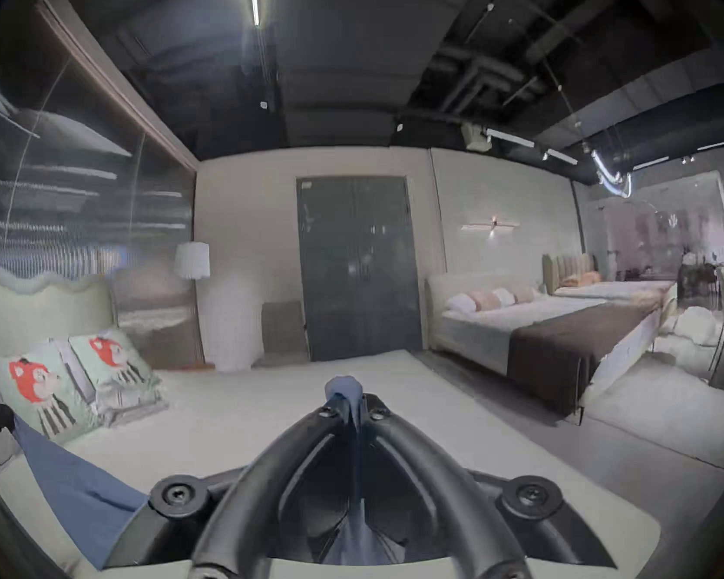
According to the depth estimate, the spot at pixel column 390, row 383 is 3.3 feet from the camera.
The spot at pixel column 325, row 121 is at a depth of 7.8 feet.
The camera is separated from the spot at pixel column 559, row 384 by 3.6 feet.
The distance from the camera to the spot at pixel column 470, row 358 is 7.1 feet.
